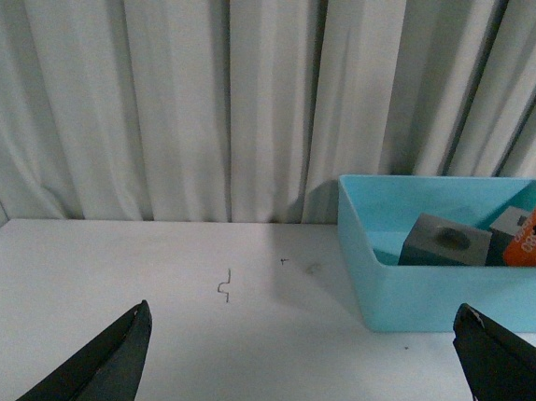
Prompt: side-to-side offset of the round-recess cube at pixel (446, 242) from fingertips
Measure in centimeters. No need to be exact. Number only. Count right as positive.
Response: 22

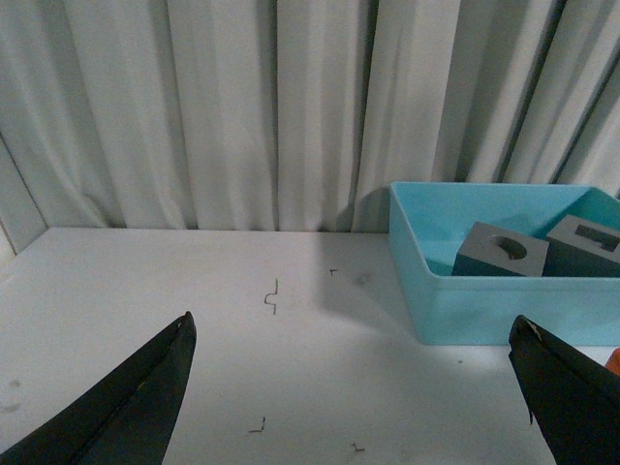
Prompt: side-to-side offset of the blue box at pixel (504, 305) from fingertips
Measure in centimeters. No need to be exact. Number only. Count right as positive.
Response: 19

